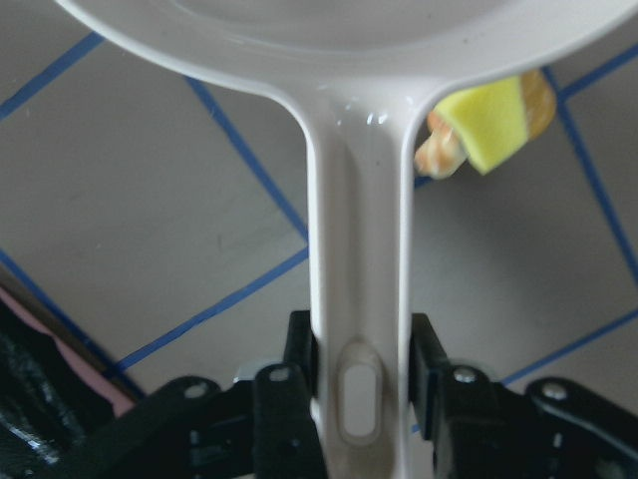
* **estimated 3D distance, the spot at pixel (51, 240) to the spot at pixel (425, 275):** 33.0 cm.
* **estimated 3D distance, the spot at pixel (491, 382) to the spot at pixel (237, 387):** 5.9 cm.
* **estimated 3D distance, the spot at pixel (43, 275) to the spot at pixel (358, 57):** 37.4 cm.
